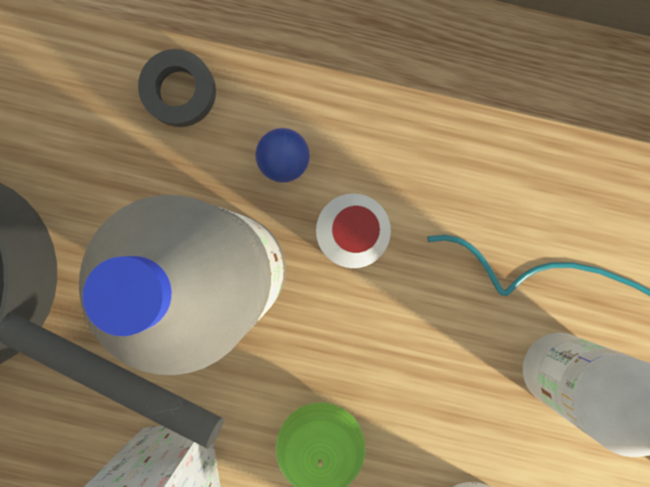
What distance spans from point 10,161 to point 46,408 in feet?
0.671

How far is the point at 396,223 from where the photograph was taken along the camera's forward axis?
57.6 cm

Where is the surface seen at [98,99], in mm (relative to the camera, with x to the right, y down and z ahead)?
(-185, -118, 577)

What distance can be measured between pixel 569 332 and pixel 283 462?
25.2 cm

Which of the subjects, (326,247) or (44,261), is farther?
(44,261)

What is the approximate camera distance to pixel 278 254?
1.677 ft

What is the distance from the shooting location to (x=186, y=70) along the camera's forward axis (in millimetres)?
564

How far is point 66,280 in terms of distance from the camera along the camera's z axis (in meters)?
0.576

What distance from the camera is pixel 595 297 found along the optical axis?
0.576m

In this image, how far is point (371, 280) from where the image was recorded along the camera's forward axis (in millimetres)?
576

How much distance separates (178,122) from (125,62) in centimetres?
7.3

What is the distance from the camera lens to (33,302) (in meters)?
0.532

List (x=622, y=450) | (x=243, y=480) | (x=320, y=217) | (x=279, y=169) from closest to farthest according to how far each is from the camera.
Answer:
(x=622, y=450) < (x=320, y=217) < (x=279, y=169) < (x=243, y=480)

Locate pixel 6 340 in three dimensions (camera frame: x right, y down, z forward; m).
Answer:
(-0.217, 0.066, 0.481)

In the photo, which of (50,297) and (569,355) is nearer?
(569,355)

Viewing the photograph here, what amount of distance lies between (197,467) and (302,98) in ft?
0.973

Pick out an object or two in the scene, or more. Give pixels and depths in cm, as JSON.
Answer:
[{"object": "bottle", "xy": [177, 282], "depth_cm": 29.0}]

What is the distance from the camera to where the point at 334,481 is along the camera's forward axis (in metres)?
0.517
